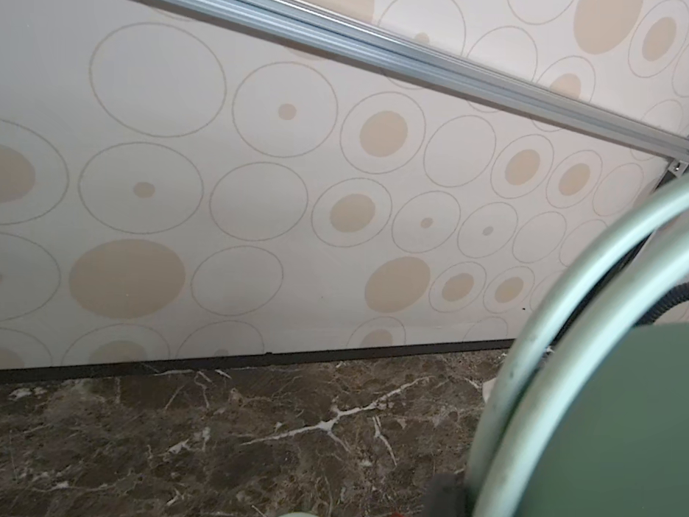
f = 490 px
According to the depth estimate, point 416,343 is 84.4 cm from the camera.
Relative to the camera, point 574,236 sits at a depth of 79.7 cm.
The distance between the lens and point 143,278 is 63.2 cm.
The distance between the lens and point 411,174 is 63.4 cm.
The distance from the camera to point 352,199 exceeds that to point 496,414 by 54.9 cm.
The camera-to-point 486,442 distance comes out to 8.6 cm.
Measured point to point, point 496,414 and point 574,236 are 80.5 cm apart.
